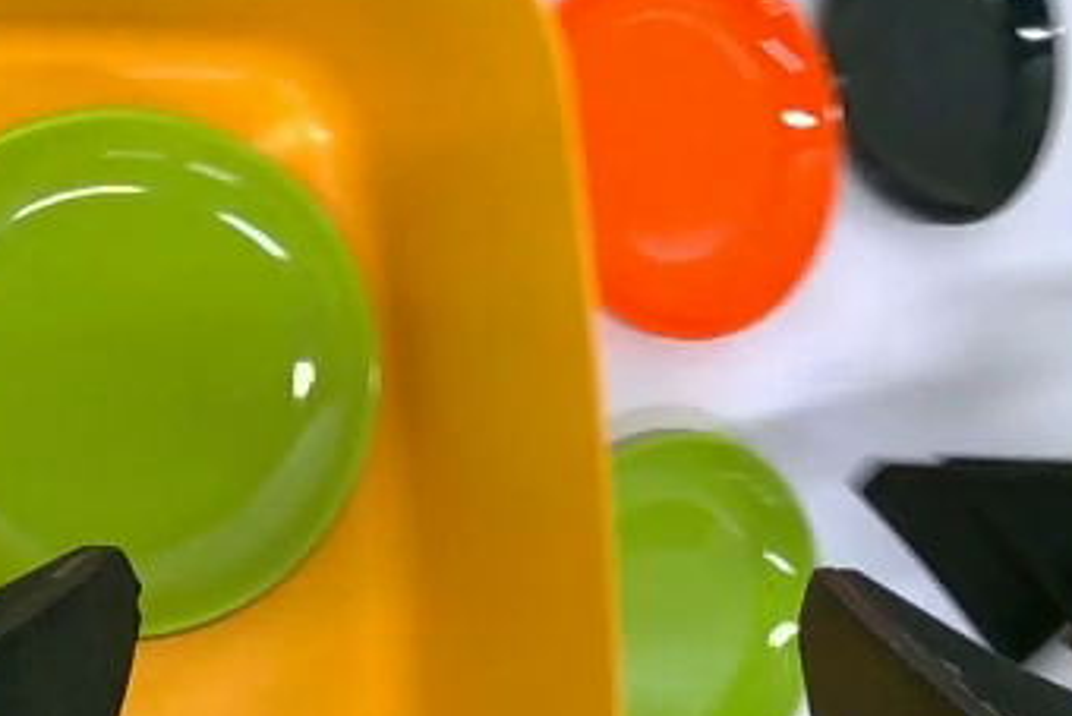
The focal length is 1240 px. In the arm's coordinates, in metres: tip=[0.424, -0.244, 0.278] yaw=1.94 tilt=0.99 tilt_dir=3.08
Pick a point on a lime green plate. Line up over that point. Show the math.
Lime green plate: pixel (115, 339)
Spot straight below the gripper: (49, 485)
Offset right in the image ≈ 0.018 m
Offset up in the image ≈ 0.041 m
Image right, in the arm's axes = (cos(yaw), sin(yaw)) = (cos(1.94), sin(1.94)) = (-0.361, 0.933)
Image up, in the arm's axes = (-sin(yaw), cos(yaw)) = (-0.933, -0.361)
Move = offset right · image right + offset up · image up = 0.018 · (-0.361, 0.933) + 0.041 · (-0.933, -0.361) = (-0.045, 0.002) m
Goal = tip + move = (0.424, -0.244) + (-0.045, 0.002) = (0.379, -0.242) m
Length of the move = √((-0.045)² + 0.002²) = 0.045 m
Lined up already (within 0.02 m)? 0.045 ≥ 0.02, so no
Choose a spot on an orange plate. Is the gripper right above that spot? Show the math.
Orange plate: pixel (710, 108)
Spot straight below the gripper: (49, 485)
Offset right in the image ≈ 0.253 m
Offset up in the image ≈ 0.141 m
Image right, in the arm's axes = (cos(yaw), sin(yaw)) = (cos(1.94), sin(1.94)) = (-0.361, 0.933)
Image up, in the arm's axes = (-sin(yaw), cos(yaw)) = (-0.933, -0.361)
Move = offset right · image right + offset up · image up = 0.253 · (-0.361, 0.933) + 0.141 · (-0.933, -0.361) = (-0.223, 0.185) m
Goal = tip + move = (0.424, -0.244) + (-0.223, 0.185) = (0.201, -0.059) m
Length of the move = √((-0.223)² + 0.185²) = 0.290 m
Lined up (within 0.02 m)? 0.290 ≥ 0.02, so no
